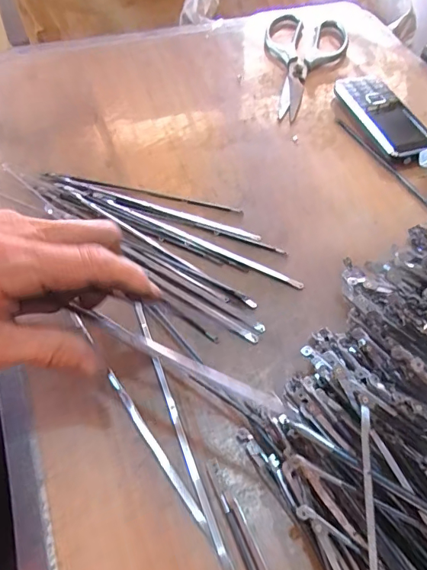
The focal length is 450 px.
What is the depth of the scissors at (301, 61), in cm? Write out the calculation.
Edge pixels: (291, 13), (291, 123)
Actual span parallel to the image plane ~ 12.1 cm
Span in the image = 123 - 13 = 110 px
Depth = focal length * actual span / span in the image = 450 * 12.1 / 110 = 49.5 cm
